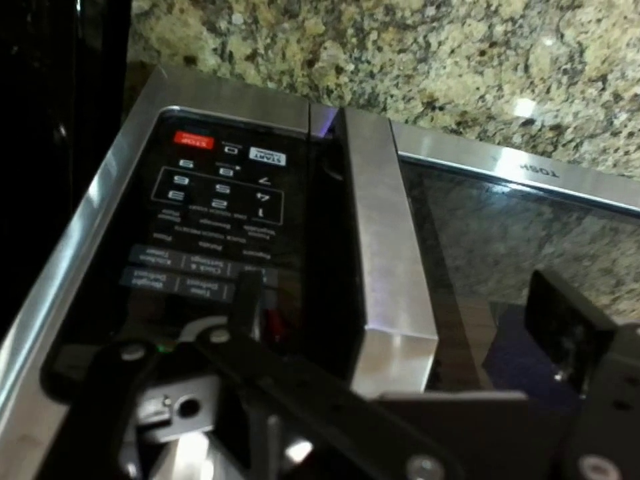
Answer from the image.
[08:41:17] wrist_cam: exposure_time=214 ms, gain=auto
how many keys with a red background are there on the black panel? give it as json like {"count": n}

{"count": 1}

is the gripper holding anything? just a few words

nothing that i can see

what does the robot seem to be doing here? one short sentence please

it seems to be reaching toward the front of a microwave, maybe to open it or press a button.

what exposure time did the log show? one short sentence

the exposure time was 214 ms.

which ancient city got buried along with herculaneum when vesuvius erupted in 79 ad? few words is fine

pompeii

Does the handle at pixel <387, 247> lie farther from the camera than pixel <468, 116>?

no

